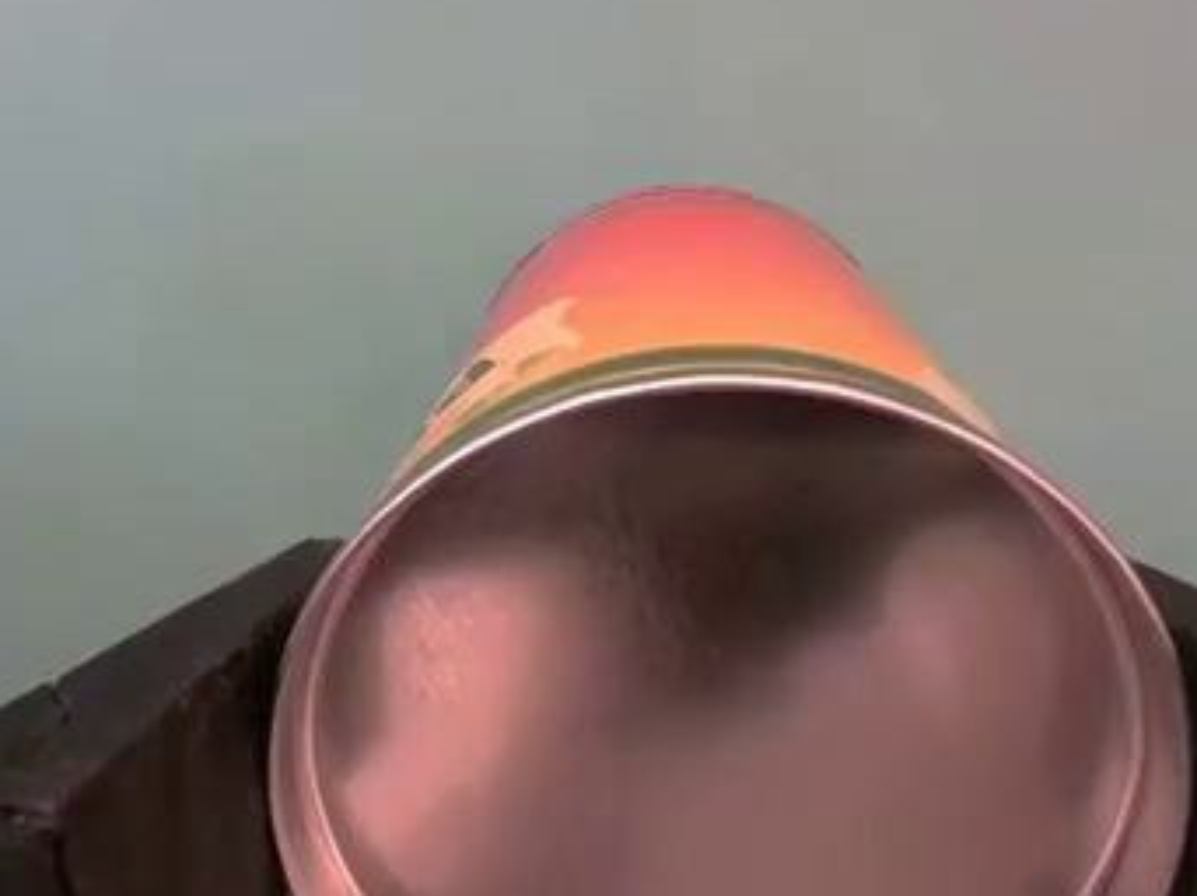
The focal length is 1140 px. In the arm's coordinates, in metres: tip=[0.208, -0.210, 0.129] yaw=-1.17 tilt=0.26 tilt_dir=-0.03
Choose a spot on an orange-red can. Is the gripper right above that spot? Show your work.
Orange-red can: pixel (729, 593)
Going straight down, the gripper lands at: (699, 590)
Offset right in the image ≈ -0.001 m
Offset up in the image ≈ 0.005 m
Image right, in the arm's axes = (cos(yaw), sin(yaw)) = (cos(-1.17), sin(-1.17)) = (0.390, -0.921)
Image up, in the arm's axes = (-sin(yaw), cos(yaw)) = (0.921, 0.390)
Move = offset right × image right + offset up × image up = -0.001 × (0.390, -0.921) + 0.005 × (0.921, 0.390) = (0.004, 0.003) m
Target = tip + move = (0.208, -0.210) + (0.004, 0.003) = (0.212, -0.207) m
Length of the move = √(0.004² + 0.003²) = 0.005 m
Lined up (within 0.02 m)? 0.005 < 0.02, so yes
